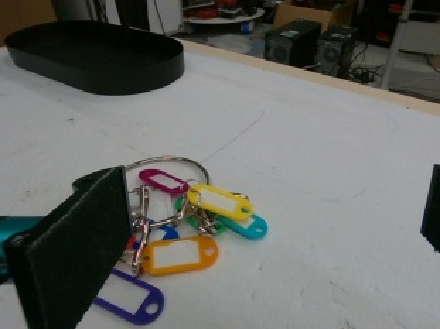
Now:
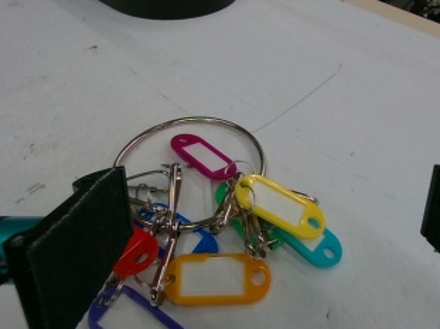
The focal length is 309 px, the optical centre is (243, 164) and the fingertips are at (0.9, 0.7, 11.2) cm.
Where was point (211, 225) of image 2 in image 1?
[172, 220]
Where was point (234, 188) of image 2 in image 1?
[186, 195]
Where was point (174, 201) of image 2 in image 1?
[144, 210]
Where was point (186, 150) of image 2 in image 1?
[150, 178]
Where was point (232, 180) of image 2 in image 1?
[186, 192]
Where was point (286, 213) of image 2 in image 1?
[224, 205]
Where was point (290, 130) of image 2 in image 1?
[228, 158]
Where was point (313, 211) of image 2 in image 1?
[244, 203]
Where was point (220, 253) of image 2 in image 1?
[180, 238]
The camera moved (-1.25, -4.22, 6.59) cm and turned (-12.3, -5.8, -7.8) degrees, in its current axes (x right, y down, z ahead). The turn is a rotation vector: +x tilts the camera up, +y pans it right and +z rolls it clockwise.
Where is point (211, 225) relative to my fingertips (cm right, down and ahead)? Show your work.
Match in image 1: (172, 220)
Lens distortion: small
Corrected for the turn = (172, 220) rotated by (12.3, 5.8, 7.8) degrees = (203, 145)
Parallax in y = 145 − 225 = -80 px
Pixels from centre = 145 − 164 = -19 px
Depth = (focal length × move down − pixels from centre × move ahead) ÷ parallax = (309 × (-4.22) − (-19) × 6.59) ÷ (-80) = (-1303.98 − (-125.21)) ÷ (-80) = -1178.77 ÷ (-80) = 14.7 cm
Right of the camera = (x − centre x) × depth ÷ focal length = (211 − 243) × 14.7 ÷ 309 = -1.5 cm
Down from the camera = (y − centre y) × depth ÷ focal length = (225 − 164) × 14.7 ÷ 309 = 2.9 cm
Offset = (right, down, depth) − fingertips = (-1.5, 2.9, 14.7) − (0.9, 0.7, 11.2) = (-2.4, 2.2, 3.5) cm
Between the fingers? no
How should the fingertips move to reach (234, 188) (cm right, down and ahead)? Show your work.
Match in image 1: (186, 195)
Lens distortion: small
Corrected for the turn = (186, 195) rotated by (12.3, 5.8, 7.8) degrees = (219, 123)
Parallax in y = 123 − 188 = -65 px
Pixels from centre = 123 − 164 = -41 px
Depth = (focal length × move down − pixels from centre × move ahead) ÷ parallax = (309 × (-4.22) − (-41) × 6.59) ÷ (-65) = (-1303.98 − (-270.19)) ÷ (-65) = -1033.79 ÷ (-65) = 15.9 cm
Right of the camera = (x − centre x) × depth ÷ focal length = (234 − 243) × 15.9 ÷ 309 = -0.5 cm
Down from the camera = (y − centre y) × depth ÷ focal length = (188 − 164) × 15.9 ÷ 309 = 1.2 cm
Offset = (right, down, depth) − fingertips = (-0.5, 1.2, 15.9) − (0.9, 0.7, 11.2) = (-1.4, 0.5, 4.7) cm
Between the fingers? no
